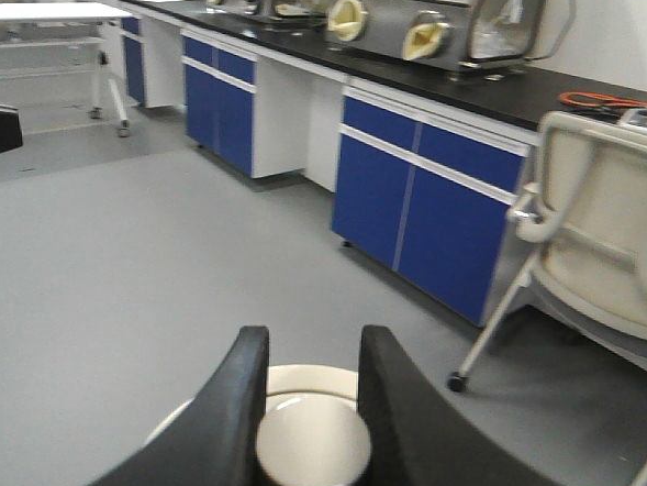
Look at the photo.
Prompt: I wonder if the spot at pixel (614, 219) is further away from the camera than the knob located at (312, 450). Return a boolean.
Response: True

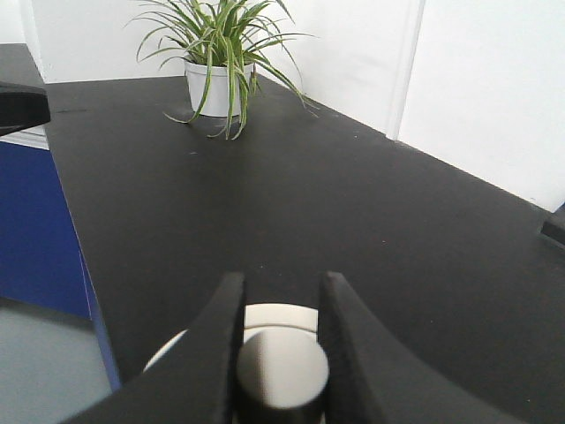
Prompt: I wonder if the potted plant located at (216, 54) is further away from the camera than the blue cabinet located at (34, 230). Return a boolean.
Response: False

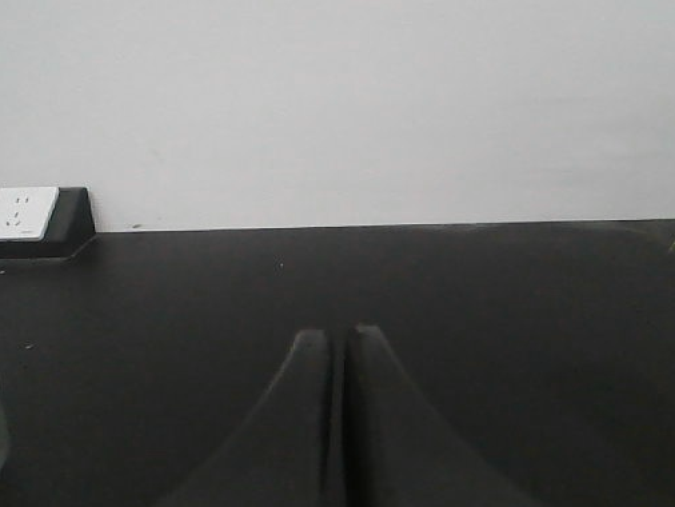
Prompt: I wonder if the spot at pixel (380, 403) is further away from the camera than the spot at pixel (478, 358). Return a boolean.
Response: False

